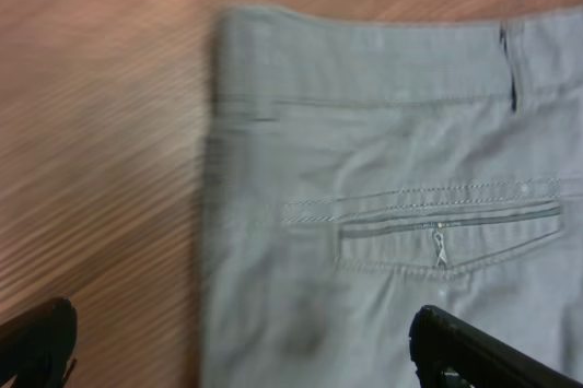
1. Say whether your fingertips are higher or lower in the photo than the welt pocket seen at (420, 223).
lower
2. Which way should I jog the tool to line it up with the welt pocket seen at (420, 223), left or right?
right
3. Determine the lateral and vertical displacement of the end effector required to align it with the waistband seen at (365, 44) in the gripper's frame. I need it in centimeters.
right: 6.4 centimeters; up: 6.0 centimeters
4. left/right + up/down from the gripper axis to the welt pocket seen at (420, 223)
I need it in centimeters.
right: 9.4 centimeters; down: 2.6 centimeters
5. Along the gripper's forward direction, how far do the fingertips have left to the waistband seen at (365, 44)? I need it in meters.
0.133 meters
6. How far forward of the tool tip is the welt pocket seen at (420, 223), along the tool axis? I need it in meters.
0.092 meters
